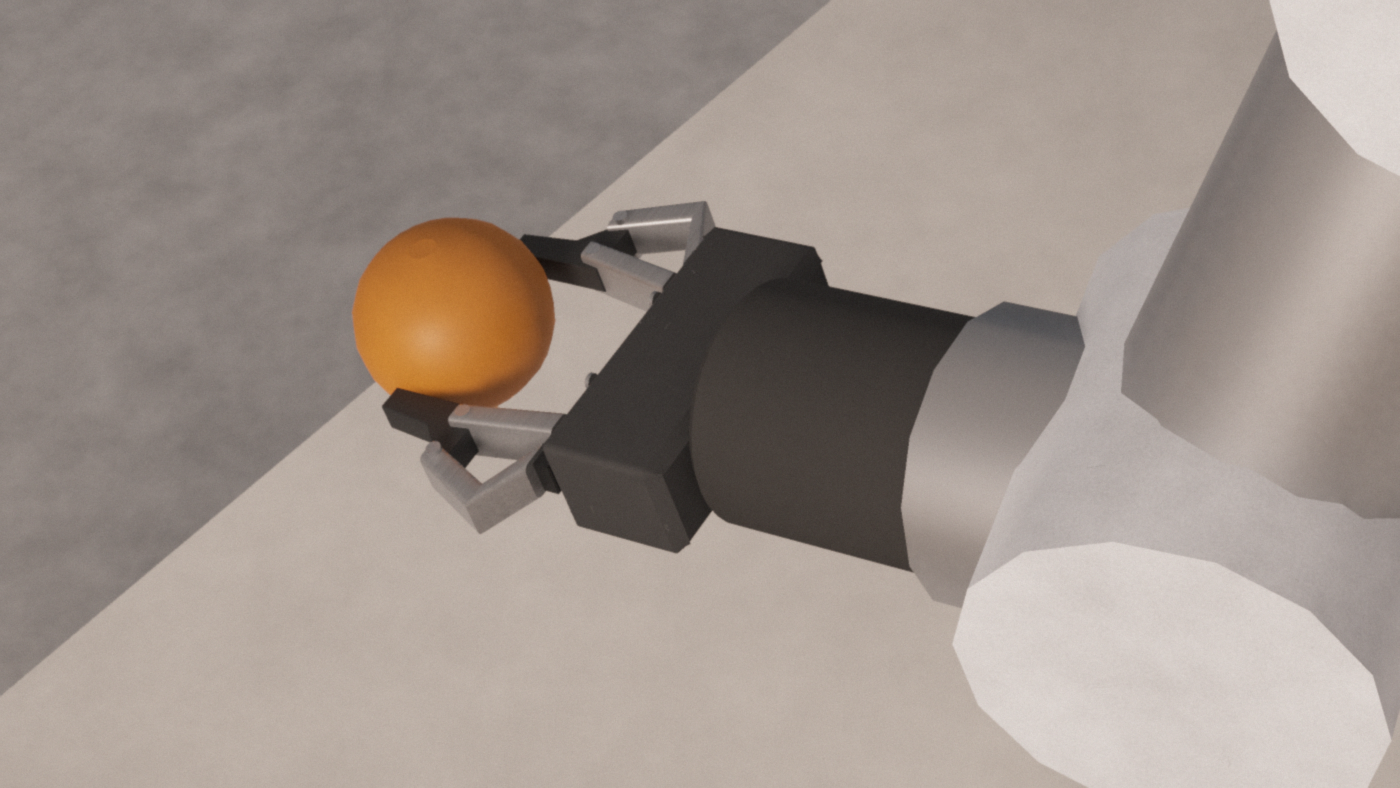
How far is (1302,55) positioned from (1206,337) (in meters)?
0.09

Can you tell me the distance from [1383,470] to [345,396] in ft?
6.25

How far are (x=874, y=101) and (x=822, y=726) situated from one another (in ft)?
1.15

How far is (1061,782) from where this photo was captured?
108.4 centimetres

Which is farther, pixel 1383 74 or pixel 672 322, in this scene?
pixel 672 322

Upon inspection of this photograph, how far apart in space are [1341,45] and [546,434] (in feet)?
0.96

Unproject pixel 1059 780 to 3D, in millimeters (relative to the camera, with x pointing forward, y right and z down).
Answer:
(1085, 131, 141)

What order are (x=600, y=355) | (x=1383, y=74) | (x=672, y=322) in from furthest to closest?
(x=600, y=355)
(x=672, y=322)
(x=1383, y=74)

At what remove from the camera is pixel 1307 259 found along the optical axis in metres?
0.65

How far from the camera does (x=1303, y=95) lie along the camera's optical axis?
64.4 cm

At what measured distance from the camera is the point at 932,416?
0.75 m

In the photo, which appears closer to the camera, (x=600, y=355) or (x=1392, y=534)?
(x=1392, y=534)

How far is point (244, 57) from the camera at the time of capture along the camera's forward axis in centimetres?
286.1

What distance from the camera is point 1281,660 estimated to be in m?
0.69

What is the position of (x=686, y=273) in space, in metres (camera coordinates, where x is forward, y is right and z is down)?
(0.844, -0.004, -0.034)

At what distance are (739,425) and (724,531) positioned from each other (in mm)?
405

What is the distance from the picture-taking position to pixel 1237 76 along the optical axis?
1.33 m

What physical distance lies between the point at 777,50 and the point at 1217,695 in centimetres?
72.2

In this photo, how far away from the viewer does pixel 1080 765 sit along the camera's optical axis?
74.6 cm

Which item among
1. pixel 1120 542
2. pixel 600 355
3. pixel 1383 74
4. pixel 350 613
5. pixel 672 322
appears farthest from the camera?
pixel 600 355

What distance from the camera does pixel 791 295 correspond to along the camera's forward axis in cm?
79.9

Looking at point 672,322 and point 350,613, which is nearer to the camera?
point 672,322

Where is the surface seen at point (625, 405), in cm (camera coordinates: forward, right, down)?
(81.1, -2.0, 0.3)
